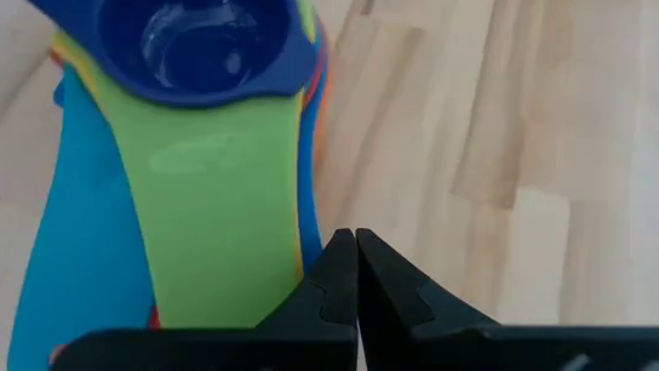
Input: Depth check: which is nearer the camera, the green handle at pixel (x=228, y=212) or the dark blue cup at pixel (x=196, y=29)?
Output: The green handle.
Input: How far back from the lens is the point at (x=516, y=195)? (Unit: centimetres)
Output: 16.7cm.
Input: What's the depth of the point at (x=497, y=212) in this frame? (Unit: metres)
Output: 0.164m.
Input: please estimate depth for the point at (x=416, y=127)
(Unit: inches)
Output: 7.0in.
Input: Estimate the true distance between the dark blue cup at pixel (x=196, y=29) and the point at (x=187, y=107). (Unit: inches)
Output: 1.3in.
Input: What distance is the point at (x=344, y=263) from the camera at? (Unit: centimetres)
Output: 8.2cm.
